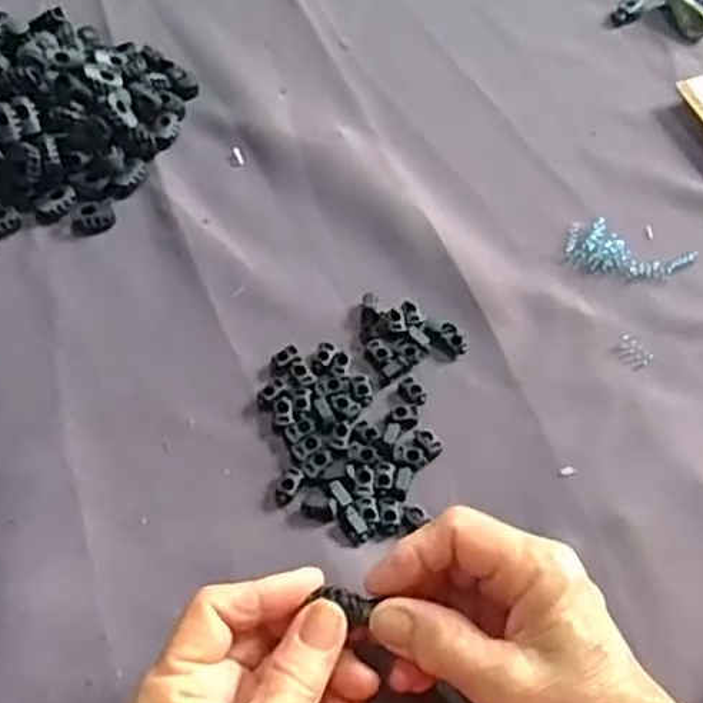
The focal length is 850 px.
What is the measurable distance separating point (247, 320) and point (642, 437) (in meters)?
0.205

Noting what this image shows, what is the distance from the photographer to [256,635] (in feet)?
1.066

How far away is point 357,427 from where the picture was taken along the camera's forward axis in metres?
0.405

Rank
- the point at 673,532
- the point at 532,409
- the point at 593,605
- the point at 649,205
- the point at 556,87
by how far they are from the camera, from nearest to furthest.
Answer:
1. the point at 593,605
2. the point at 673,532
3. the point at 532,409
4. the point at 649,205
5. the point at 556,87

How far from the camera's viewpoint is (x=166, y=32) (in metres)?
0.575

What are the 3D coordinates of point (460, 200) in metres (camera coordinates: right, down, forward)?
(0.063, -0.087, 0.488)

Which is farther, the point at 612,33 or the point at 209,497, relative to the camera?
the point at 612,33

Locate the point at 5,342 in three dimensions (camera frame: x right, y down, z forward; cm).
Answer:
(-16.7, -0.5, 43.7)

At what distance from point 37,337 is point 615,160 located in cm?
34.7

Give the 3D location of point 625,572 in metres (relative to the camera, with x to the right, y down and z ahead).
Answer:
(0.120, 0.097, 0.365)

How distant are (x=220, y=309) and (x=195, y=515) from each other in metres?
0.112

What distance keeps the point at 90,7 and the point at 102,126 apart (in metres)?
0.146

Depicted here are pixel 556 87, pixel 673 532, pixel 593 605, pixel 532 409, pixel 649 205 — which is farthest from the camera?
pixel 556 87

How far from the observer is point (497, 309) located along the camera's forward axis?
449 mm

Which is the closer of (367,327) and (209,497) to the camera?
(209,497)

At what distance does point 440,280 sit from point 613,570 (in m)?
0.174

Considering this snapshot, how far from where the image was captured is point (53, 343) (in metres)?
0.438

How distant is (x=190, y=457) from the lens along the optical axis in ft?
1.325

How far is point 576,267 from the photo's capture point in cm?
46.6

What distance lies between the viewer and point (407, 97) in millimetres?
546

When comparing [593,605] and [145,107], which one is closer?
[593,605]

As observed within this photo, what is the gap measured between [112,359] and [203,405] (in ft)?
0.174

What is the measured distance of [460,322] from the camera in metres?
0.442
